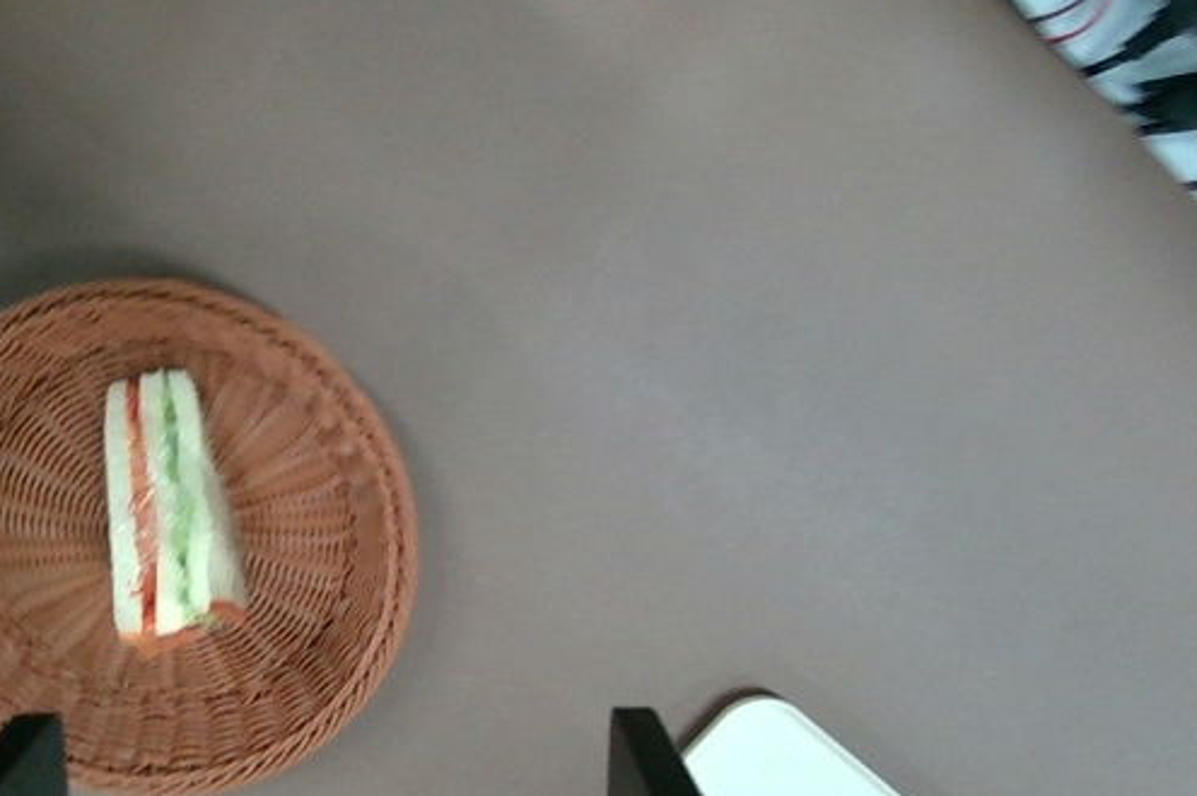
I'd like to know the width of the sandwich at 167,505. Give it in cm. -> 5.6
Which sits closer to the camera, the sandwich at 167,505 or the beige tray at 800,773, in this frame? -> sandwich
